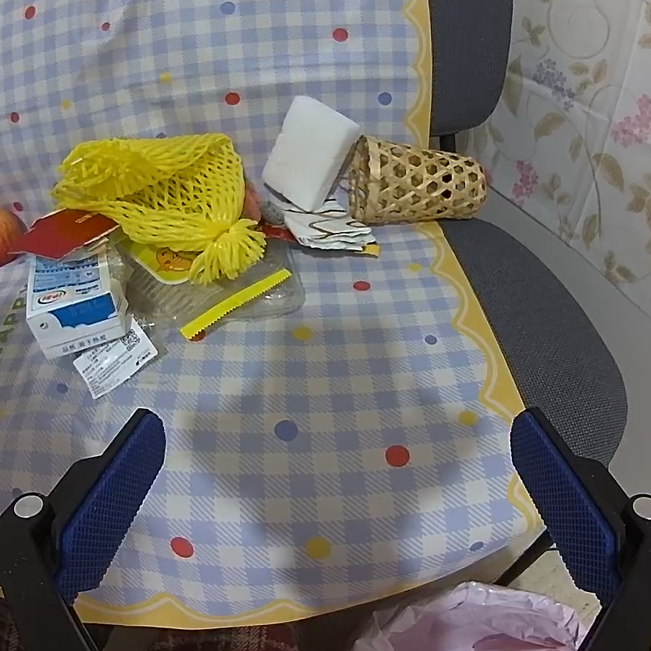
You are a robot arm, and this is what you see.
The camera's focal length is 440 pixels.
1. In which direction, rightward or leftward from the camera, would a sideways sweep of the white foam block @ <310, 154> bring it into contact with the red card @ <65, 232>?
leftward
2. To help a person at the camera spot the red card @ <65, 232>, should I tell them it's left or right of the white foam block @ <310, 154>?
left
